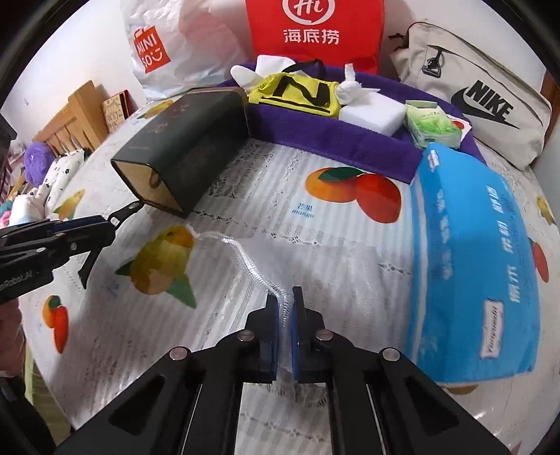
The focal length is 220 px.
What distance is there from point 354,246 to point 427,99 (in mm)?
293

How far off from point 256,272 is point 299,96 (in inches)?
7.81

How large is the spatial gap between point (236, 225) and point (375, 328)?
0.395 ft

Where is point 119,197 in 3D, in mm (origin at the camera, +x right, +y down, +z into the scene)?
(-190, -46, 192)

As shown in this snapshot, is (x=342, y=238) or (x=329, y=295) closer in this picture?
(x=329, y=295)

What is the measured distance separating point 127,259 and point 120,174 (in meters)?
0.077

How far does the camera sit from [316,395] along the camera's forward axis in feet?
0.316

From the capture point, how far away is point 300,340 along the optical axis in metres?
0.075

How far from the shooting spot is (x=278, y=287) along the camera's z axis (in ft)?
0.401

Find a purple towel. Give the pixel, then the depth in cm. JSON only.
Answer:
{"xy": [350, 144], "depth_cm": 17.0}

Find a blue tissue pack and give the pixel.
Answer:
[480,252]

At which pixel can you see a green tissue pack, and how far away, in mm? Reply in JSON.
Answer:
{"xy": [431, 124], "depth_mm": 171}

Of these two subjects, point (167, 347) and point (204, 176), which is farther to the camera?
point (204, 176)

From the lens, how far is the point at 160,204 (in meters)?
0.165

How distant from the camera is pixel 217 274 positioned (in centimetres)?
14.0

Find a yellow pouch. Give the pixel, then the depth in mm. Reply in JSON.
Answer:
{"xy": [298, 93], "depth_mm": 206}

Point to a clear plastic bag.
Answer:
(252, 266)

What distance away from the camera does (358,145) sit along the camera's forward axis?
6.56 inches

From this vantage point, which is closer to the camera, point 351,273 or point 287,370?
point 287,370

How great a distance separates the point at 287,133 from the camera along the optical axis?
191mm

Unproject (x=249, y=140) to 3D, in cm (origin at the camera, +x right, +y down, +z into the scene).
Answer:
(-3.8, -10.5, 21.4)

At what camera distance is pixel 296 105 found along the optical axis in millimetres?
200
